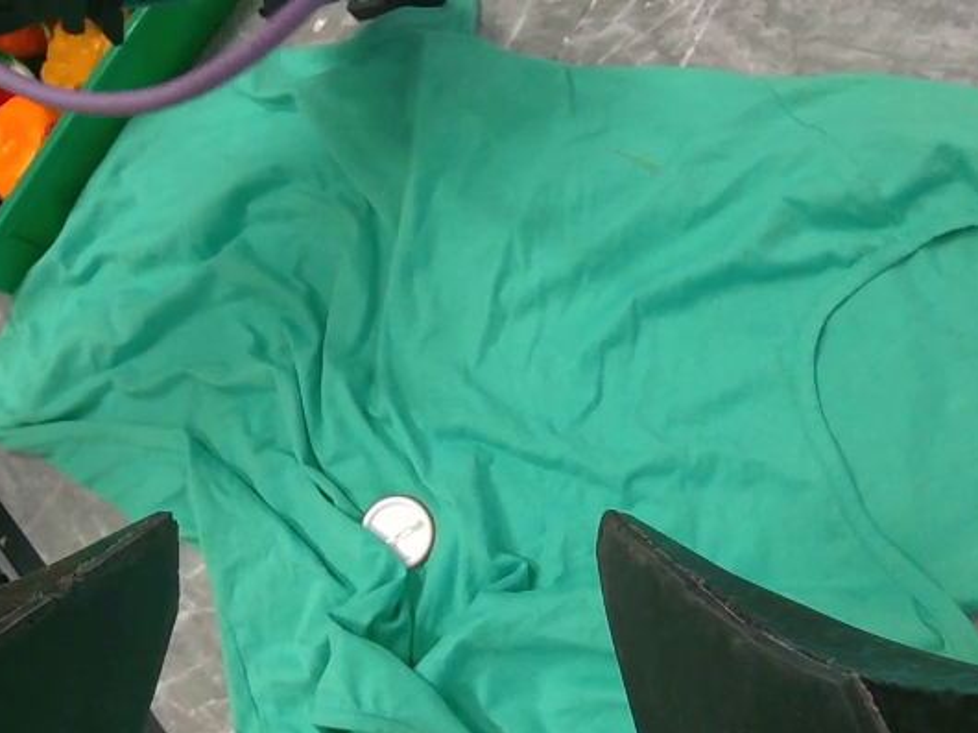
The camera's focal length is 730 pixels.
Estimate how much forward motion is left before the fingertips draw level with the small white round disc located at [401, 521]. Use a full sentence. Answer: Counting only the direction the gripper points, the small white round disc located at [401, 521] is ahead of the jaw tips by 14.5 cm.
